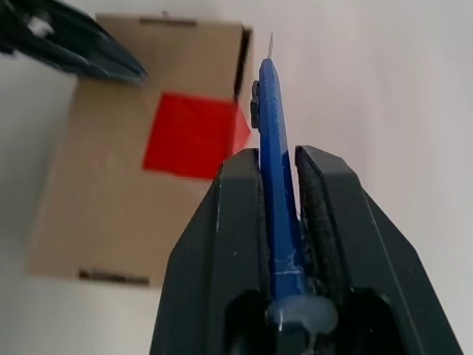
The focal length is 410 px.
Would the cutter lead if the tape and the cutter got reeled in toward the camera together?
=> yes
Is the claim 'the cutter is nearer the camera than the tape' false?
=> no
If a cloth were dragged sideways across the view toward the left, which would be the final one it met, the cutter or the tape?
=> the tape
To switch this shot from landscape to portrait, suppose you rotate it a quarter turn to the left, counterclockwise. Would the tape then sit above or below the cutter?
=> below
